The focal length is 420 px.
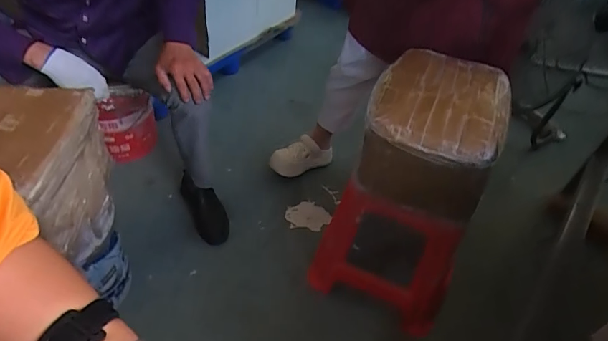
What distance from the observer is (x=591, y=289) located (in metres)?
0.98

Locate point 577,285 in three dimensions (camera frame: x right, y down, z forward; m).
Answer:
(0.655, 0.276, 1.008)

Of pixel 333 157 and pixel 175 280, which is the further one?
pixel 333 157

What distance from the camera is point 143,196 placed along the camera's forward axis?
1397mm

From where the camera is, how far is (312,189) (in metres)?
1.47

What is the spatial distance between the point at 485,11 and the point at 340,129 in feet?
1.90

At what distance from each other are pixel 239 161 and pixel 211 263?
14.35 inches

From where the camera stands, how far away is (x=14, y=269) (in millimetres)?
315

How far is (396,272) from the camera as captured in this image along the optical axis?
1314 mm

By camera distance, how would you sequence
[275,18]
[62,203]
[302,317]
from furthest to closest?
[275,18], [302,317], [62,203]

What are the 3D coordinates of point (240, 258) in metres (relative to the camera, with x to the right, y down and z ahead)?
(-0.190, 0.266, 1.263)

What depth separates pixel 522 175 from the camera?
1.67 metres

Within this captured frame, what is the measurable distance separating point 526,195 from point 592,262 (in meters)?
0.68

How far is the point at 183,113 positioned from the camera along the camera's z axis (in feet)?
3.48

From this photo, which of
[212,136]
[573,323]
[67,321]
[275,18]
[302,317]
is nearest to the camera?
[67,321]

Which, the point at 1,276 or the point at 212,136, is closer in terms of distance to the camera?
the point at 1,276

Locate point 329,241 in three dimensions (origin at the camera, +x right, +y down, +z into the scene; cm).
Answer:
(6.9, 19.3, 114.9)

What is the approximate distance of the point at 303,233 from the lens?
4.352 feet

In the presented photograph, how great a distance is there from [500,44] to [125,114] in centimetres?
111.0

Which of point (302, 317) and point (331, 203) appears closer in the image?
point (302, 317)

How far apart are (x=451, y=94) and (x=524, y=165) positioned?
1051 millimetres

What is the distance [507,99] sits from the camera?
84.2 cm

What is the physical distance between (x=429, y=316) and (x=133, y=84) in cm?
103.2
